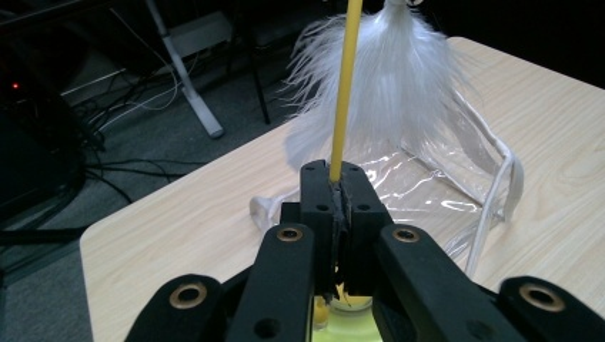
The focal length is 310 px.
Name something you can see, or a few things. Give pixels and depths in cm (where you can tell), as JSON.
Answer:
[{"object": "fluffy white feather tuft", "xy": [398, 79]}, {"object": "thin yellow wand", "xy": [344, 86], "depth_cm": 8.8}]

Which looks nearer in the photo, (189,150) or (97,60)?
(189,150)

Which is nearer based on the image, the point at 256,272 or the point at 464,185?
the point at 256,272

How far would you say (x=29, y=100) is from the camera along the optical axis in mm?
1460

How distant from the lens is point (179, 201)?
0.465 meters

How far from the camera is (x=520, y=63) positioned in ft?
1.907

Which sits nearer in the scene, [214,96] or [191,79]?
[214,96]

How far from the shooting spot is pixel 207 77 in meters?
1.910

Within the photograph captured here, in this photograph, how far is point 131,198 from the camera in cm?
135.0

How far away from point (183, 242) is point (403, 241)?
39.9cm

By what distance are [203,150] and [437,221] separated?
4.244 feet

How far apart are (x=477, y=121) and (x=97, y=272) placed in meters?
0.467

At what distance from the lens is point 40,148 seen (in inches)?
48.65

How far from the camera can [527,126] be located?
47.7 centimetres

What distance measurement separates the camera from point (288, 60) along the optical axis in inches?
74.20

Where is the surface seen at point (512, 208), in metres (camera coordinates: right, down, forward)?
(0.231, 0.041, 0.337)

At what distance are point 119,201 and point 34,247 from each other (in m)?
0.340

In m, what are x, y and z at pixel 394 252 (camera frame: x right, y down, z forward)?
(0.020, 0.018, 0.067)
